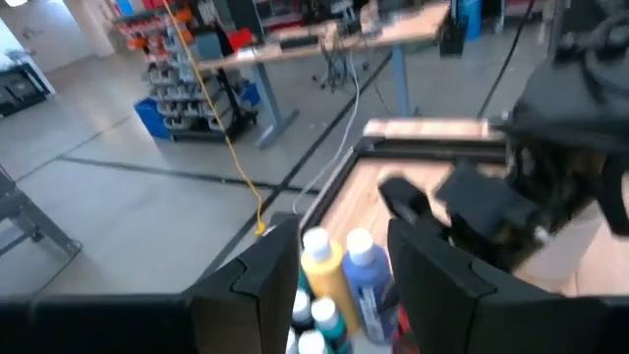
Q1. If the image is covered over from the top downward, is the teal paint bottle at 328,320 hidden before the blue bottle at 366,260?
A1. No

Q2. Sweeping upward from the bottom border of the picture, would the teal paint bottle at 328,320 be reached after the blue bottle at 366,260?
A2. No

